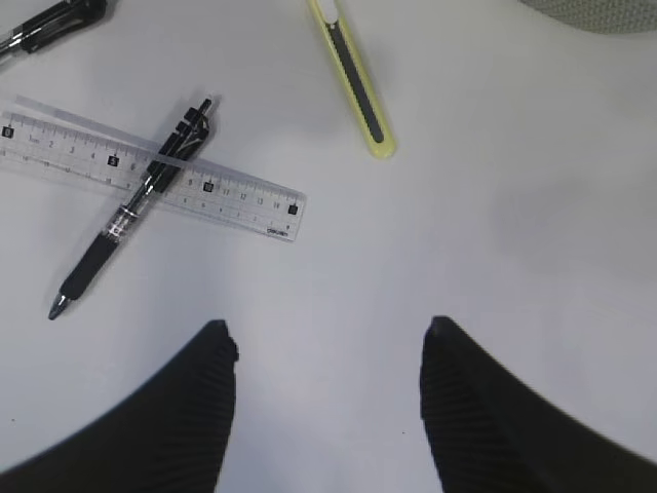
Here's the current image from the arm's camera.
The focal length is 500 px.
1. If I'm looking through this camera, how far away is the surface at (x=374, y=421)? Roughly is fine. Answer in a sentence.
Along the camera's viewing axis, the surface at (x=374, y=421) is 0.31 m out.
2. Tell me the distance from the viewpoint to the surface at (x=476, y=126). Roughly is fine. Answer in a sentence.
In camera coordinates, the surface at (x=476, y=126) has a depth of 0.31 m.
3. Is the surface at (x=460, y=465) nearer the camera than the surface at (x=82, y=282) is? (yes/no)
yes
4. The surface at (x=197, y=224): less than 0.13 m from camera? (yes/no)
no
